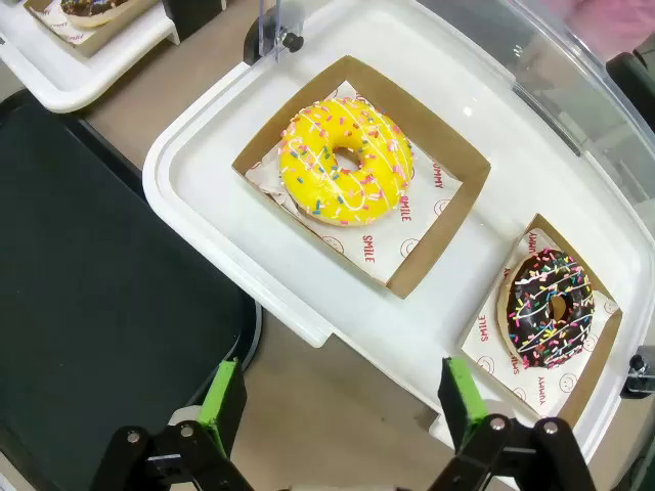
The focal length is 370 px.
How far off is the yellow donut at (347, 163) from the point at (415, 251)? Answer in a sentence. My estimate is 79mm.
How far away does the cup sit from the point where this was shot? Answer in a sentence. I can't spot any cup.
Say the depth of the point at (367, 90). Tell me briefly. 269mm.
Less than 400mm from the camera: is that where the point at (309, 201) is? yes
